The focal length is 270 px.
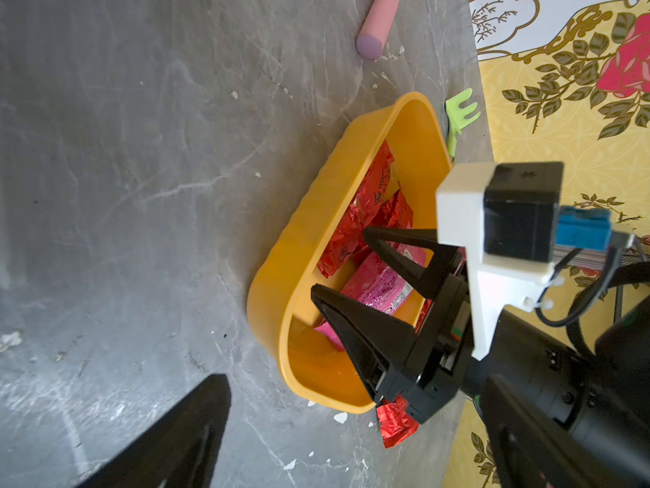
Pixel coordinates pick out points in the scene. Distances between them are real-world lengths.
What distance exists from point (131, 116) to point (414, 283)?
21.6 cm

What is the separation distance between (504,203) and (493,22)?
52.5 cm

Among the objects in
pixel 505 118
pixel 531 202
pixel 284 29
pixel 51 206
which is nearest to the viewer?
pixel 531 202

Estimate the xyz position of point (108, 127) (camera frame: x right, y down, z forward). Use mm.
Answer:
(-109, -55, 148)

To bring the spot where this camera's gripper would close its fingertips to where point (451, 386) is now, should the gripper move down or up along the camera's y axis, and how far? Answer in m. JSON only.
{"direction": "down", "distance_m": 0.023}

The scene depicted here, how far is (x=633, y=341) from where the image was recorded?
117 millimetres

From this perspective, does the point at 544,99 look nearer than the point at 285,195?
No

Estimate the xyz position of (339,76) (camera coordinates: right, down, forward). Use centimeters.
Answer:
(1.5, -14.4, 24.5)

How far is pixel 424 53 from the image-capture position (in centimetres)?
33.7

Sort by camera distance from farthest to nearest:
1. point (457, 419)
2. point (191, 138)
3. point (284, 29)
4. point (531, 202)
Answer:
point (457, 419)
point (284, 29)
point (191, 138)
point (531, 202)

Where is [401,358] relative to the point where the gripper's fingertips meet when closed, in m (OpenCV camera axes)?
(0.034, 0.011, 0.052)

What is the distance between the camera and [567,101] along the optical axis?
0.47 m

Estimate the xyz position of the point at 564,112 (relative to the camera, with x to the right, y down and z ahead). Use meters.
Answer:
(0.473, -0.242, 0.485)

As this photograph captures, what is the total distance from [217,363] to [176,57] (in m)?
0.19

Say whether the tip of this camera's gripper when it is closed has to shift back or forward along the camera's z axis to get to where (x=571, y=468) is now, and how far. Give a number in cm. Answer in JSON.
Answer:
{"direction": "back", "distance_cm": 4.0}

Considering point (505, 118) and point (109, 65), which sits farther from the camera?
point (505, 118)

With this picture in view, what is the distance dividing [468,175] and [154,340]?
0.20m

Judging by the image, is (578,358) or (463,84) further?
(463,84)

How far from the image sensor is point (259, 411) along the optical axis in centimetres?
23.9

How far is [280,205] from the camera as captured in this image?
0.22m

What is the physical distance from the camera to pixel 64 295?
147mm

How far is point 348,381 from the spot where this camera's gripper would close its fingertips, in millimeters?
174

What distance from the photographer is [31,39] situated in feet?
0.42

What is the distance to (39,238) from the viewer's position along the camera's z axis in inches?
5.45

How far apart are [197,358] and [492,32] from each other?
621 millimetres

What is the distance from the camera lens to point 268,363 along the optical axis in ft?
0.78

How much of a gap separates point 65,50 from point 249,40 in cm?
9.8
